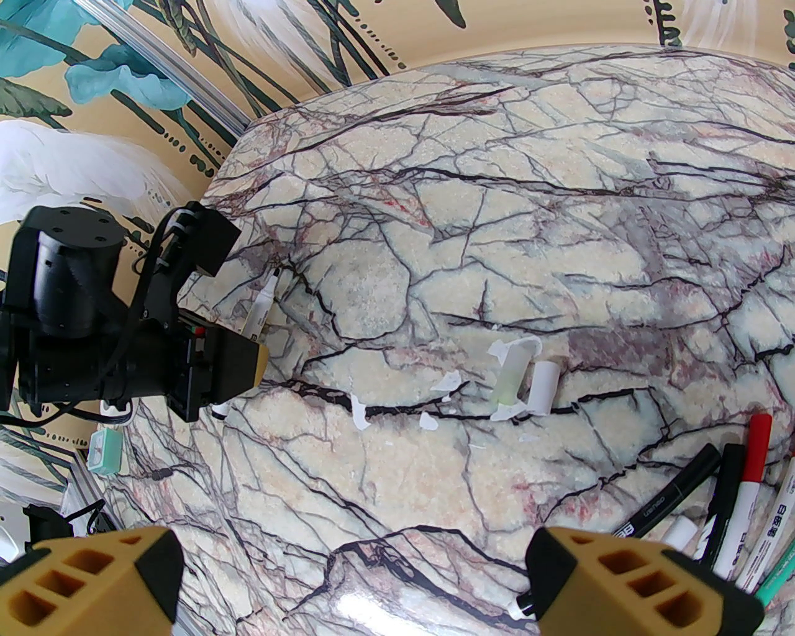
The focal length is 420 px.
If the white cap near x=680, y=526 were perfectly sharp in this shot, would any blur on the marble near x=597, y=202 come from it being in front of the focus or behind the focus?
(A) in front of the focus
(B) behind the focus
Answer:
B
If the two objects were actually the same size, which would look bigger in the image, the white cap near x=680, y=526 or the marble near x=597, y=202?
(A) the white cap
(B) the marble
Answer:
A
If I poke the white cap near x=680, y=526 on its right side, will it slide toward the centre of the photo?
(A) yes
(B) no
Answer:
A
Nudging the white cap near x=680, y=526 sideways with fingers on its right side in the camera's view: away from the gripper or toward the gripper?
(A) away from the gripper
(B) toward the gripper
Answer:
B
